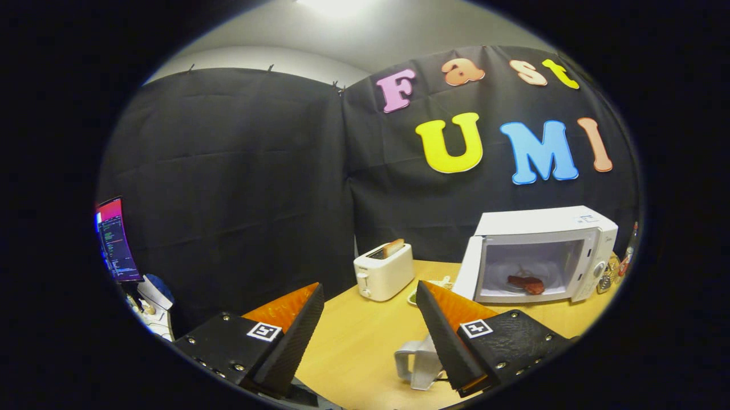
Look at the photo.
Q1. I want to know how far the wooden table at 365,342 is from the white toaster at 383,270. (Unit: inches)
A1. approximately 9.1 inches

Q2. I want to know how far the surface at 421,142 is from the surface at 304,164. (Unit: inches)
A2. approximately 22.6 inches

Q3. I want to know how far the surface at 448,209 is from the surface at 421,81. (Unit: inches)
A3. approximately 31.6 inches

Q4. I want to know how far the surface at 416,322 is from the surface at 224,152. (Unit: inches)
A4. approximately 37.0 inches

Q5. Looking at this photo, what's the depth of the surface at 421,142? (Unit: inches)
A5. approximately 32.2 inches

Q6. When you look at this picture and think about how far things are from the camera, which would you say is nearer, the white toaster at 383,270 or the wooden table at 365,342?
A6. the wooden table

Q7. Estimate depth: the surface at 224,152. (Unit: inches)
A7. approximately 21.6 inches

